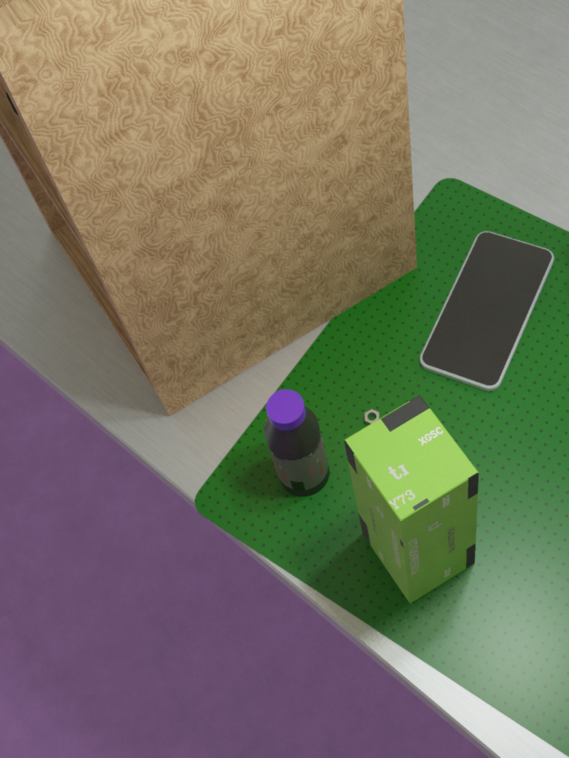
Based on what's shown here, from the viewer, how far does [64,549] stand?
5.941 feet

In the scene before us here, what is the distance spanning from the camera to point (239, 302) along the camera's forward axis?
3.278 ft

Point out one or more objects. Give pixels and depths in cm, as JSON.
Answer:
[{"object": "box", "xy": [415, 497], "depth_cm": 80.6}]

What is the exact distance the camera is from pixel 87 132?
2.467 feet

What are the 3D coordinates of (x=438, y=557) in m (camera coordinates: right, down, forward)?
(0.120, 0.140, 0.912)

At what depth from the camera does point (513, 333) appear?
1065 millimetres

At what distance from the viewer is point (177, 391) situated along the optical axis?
105.5 cm

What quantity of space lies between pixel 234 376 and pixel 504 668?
1.173 feet

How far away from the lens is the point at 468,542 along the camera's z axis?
92.4 centimetres

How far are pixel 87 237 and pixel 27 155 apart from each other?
13.3cm

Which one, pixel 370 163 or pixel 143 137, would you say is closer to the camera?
pixel 143 137

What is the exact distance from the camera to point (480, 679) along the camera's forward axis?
3.059 feet

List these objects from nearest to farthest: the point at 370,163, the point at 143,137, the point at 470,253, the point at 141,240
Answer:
1. the point at 143,137
2. the point at 141,240
3. the point at 370,163
4. the point at 470,253

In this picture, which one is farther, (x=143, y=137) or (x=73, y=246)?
(x=73, y=246)

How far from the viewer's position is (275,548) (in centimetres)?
100.6

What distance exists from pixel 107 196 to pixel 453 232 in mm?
434

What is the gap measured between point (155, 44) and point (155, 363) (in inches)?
13.27

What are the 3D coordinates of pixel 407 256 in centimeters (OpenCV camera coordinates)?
(11.6, -11.5, 109.6)
